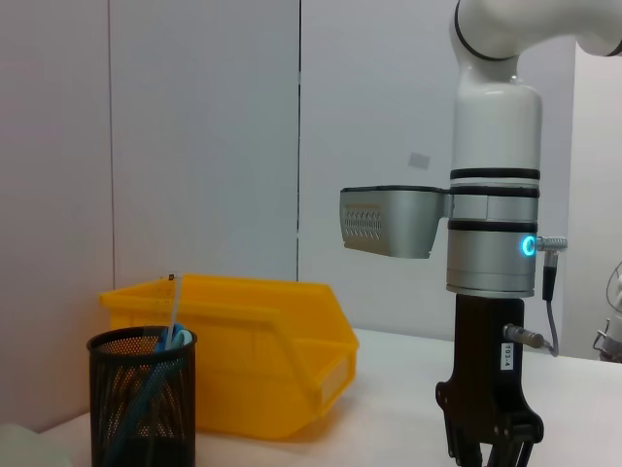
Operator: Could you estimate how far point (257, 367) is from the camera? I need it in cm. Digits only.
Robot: 51.4
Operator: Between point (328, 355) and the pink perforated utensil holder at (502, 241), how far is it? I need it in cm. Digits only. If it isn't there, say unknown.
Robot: unknown
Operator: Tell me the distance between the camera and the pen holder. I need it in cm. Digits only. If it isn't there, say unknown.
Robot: 43.7
